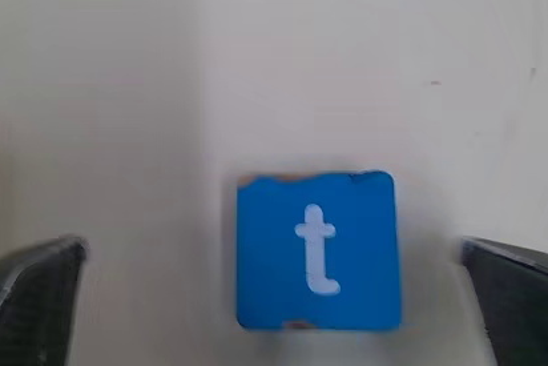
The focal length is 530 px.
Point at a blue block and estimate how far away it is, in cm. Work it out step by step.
Position in the image: (318, 249)
Opposite edges: (237, 250), (397, 250)
Size in pixels = 397 - 237 = 160 px
Physical size: about 3.0 cm
Distance from the camera = focal length * physical size / size in pixels = 530 * 3.0 / 160 = 9.9 cm
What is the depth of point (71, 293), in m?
0.089
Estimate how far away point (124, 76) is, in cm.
12.0
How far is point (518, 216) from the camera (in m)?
0.106
